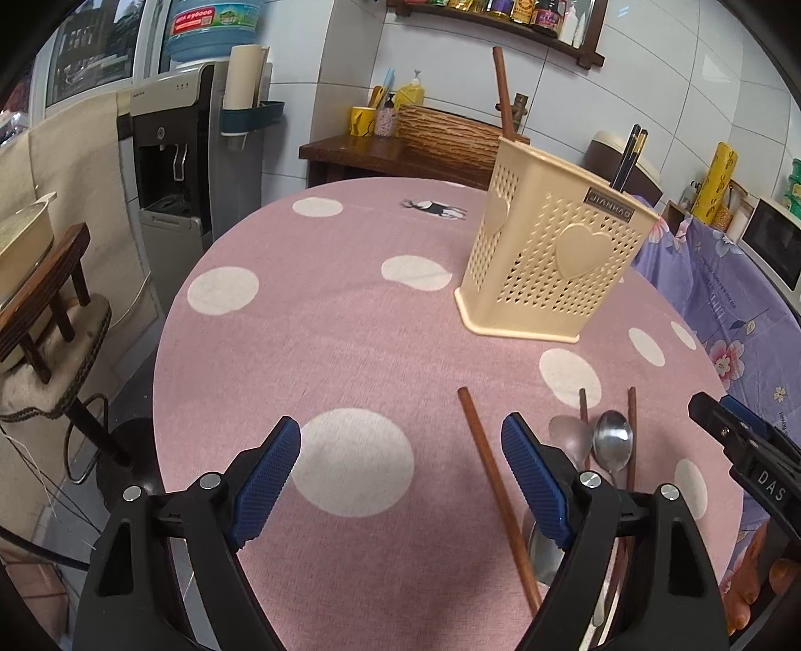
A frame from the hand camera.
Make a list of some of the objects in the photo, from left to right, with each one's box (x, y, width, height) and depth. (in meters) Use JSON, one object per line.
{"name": "water dispenser", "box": [130, 60, 153, 253], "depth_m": 0.522}
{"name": "yellow cup", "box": [349, 107, 28, 30], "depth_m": 0.819}
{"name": "brown wicker basket", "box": [396, 104, 106, 67], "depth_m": 0.614}
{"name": "beige plastic utensil holder", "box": [455, 137, 204, 206], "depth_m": 0.192}
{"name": "brown wooden chopstick", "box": [492, 46, 24, 95], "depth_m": 0.182}
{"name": "metal spoon", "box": [592, 410, 41, 75], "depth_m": 0.178}

